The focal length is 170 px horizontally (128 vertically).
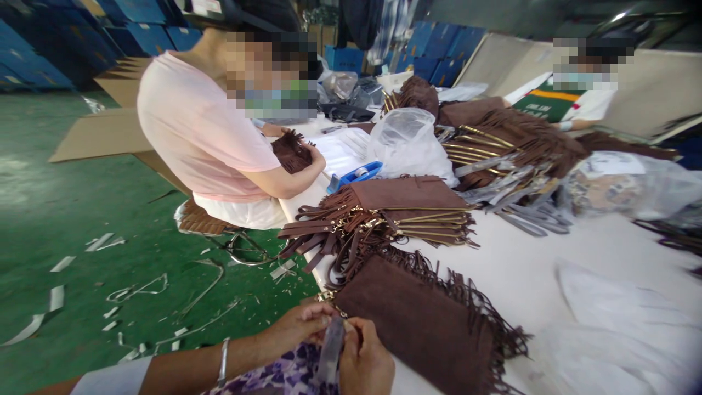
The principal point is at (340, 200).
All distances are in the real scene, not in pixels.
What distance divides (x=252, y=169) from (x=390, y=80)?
61.51 inches

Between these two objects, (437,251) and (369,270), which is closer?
(369,270)

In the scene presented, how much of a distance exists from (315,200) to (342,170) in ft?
0.671

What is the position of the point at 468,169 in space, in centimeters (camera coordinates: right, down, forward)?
(44.7, -14.3, 60.0)

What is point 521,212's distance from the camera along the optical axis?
0.611 m

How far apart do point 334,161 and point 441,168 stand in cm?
40.7

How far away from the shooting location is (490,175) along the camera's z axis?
1.869 ft

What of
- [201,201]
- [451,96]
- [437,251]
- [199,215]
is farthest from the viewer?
[451,96]

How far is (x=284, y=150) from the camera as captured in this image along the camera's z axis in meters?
0.687

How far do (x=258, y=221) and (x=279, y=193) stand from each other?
273 millimetres

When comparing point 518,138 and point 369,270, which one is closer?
point 369,270

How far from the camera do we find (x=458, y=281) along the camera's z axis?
41.6 centimetres

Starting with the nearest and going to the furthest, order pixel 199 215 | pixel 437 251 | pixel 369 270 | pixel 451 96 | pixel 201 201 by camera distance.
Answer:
pixel 369 270 < pixel 437 251 < pixel 201 201 < pixel 199 215 < pixel 451 96

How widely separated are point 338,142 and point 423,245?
68.2 centimetres

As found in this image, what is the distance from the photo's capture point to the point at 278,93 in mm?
715

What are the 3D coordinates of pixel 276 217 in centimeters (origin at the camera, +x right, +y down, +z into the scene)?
(-24.6, 9.0, 65.4)

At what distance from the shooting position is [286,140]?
2.308 ft

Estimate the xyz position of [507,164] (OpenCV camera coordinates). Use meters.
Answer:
(0.494, -0.138, 0.510)

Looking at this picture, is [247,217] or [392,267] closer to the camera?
[392,267]

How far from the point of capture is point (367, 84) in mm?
1316

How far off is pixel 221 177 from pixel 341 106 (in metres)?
1.161

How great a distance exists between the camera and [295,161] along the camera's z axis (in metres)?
0.625

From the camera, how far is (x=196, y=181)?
1.518 ft
